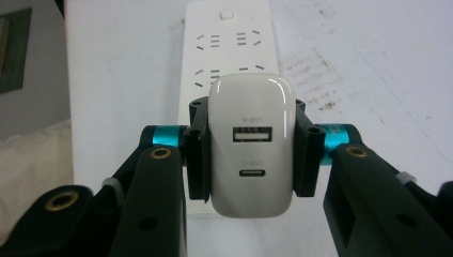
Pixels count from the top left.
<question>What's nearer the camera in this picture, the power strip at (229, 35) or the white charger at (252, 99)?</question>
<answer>the white charger</answer>
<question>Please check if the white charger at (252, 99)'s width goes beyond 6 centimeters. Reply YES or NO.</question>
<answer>NO</answer>
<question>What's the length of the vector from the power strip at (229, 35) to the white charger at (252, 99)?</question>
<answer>It's about 14.9 centimeters.</answer>
